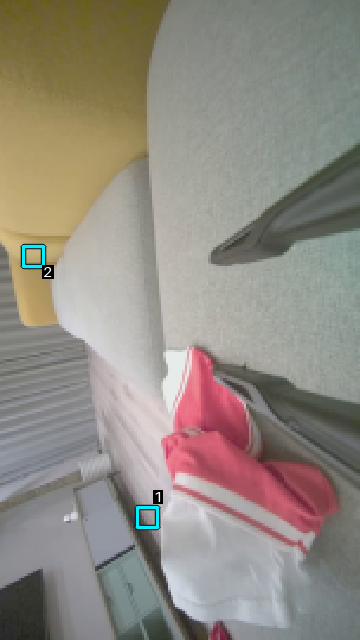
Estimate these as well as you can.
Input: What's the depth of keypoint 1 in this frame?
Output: 205.9 cm.
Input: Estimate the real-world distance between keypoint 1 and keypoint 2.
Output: 231.3 cm.
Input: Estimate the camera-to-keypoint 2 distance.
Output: 180.4 cm.
